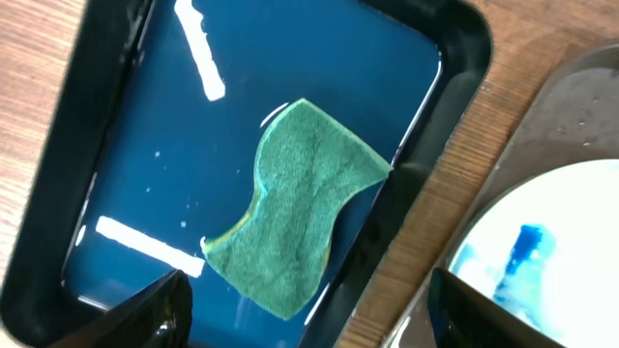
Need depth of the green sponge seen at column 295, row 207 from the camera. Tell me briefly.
About 17.5 cm.
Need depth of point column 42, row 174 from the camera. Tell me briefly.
About 16.3 cm.
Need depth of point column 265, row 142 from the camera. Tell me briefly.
About 16.7 cm.
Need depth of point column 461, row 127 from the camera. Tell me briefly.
About 19.9 cm.
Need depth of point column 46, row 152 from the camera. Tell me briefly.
About 16.0 cm.
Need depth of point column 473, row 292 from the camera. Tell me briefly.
About 7.5 cm.
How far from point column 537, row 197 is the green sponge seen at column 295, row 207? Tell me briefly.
Somewhere around 15.8 cm.
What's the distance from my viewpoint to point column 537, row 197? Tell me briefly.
About 20.2 cm from the camera.
